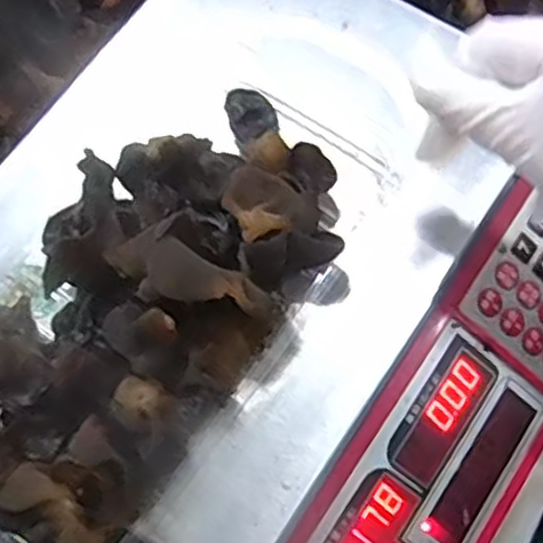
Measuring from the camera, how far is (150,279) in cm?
33.3

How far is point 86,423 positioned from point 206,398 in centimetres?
5.0

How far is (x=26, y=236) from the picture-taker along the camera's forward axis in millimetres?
382

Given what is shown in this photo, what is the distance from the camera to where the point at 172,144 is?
1.182ft

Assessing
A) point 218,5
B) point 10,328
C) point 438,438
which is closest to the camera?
point 10,328

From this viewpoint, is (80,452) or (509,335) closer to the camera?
(80,452)

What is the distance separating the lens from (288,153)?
0.36 metres

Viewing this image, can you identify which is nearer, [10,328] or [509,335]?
[10,328]

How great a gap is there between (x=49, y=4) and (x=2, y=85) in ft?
0.18

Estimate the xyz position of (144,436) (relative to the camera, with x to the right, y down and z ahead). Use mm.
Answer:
(-50, 66, 309)

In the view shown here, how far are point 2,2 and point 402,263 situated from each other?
28.2 cm

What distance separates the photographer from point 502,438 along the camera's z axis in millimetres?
386

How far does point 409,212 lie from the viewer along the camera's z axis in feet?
1.18

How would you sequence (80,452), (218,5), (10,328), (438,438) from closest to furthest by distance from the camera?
(80,452) < (10,328) < (438,438) < (218,5)

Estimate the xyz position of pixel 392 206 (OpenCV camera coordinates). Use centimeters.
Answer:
(5.9, -3.1, 36.4)

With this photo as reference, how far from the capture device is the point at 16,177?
1.294ft

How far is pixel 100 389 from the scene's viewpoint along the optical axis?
0.31m

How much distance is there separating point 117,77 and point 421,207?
0.18 meters

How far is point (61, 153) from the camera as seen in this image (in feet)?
1.31

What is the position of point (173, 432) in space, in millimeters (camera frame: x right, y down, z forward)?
(-40, 67, 318)

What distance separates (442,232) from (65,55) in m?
0.26

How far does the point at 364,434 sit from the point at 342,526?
4.4 cm

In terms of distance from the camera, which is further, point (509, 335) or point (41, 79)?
point (41, 79)
